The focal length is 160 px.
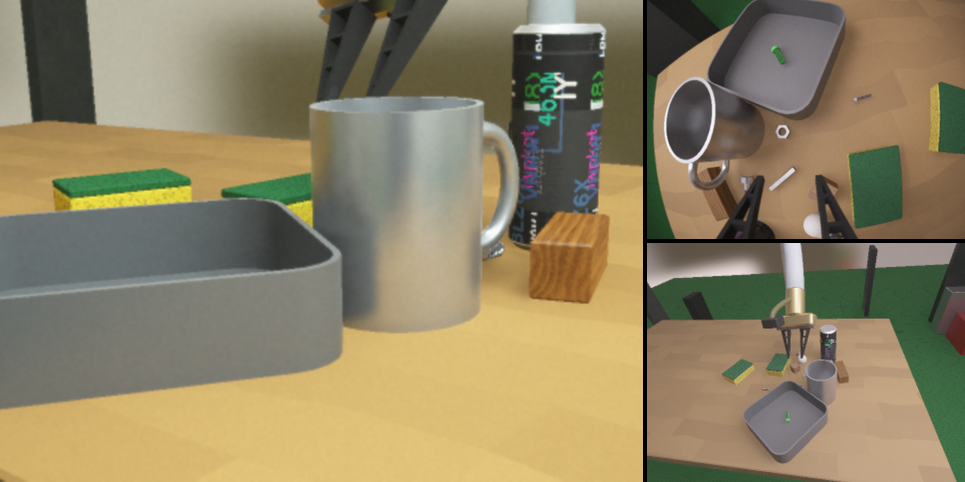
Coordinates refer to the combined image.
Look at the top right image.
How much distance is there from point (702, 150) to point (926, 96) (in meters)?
0.27

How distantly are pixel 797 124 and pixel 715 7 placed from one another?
2131 millimetres

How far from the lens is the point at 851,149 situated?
0.19m

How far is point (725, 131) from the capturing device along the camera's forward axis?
0.13 m

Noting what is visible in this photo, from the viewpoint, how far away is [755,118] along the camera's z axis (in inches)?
7.31

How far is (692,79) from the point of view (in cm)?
12.3

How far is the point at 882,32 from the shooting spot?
20.4cm

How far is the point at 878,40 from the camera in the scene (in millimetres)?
203

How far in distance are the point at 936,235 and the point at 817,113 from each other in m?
0.27

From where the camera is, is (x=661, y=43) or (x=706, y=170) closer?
(x=706, y=170)

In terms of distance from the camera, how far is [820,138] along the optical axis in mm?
195

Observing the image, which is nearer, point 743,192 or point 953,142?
point 953,142

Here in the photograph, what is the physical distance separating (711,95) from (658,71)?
1559 mm

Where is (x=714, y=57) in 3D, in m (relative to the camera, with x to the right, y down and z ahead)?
(-0.135, -0.092, 0.195)

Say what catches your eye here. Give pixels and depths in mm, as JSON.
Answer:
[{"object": "bolt", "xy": [746, 181], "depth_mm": 184}, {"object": "block", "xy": [718, 195], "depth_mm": 175}, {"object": "nut", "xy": [780, 129], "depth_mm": 201}, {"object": "sponge", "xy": [875, 185], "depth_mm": 147}, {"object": "bulb", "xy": [815, 229], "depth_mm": 148}, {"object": "mug", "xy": [725, 133], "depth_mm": 127}]

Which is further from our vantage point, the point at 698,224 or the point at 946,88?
the point at 698,224

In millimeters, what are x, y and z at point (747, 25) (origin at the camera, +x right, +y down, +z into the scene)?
(-100, -161, 227)

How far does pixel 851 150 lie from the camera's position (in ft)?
0.61
